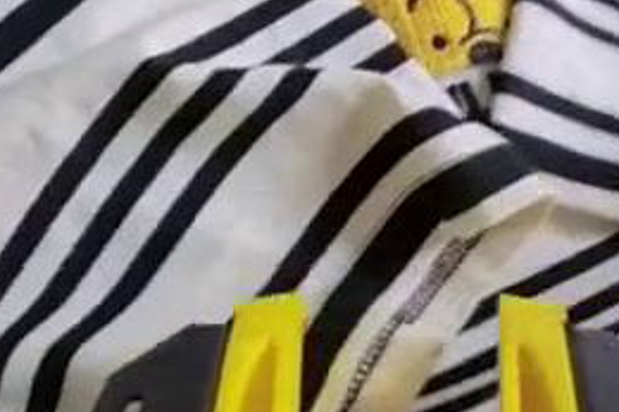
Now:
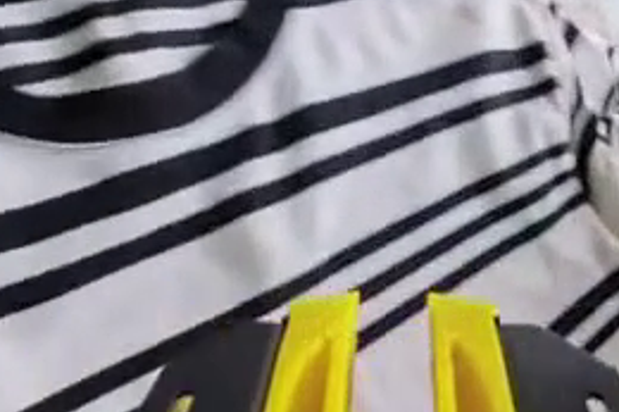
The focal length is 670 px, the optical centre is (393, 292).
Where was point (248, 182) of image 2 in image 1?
out of view
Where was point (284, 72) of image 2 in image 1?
out of view
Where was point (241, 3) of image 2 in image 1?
out of view
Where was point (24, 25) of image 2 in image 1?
out of view
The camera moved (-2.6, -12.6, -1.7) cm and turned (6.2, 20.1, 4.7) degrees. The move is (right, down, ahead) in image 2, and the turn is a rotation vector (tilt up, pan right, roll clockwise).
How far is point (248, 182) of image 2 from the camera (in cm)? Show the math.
Same point in image 1: out of view, so can't triangulate
Depth ~ 25.4 cm
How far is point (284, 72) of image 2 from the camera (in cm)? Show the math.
Same point in image 1: out of view, so can't triangulate
Depth ~ 27.5 cm
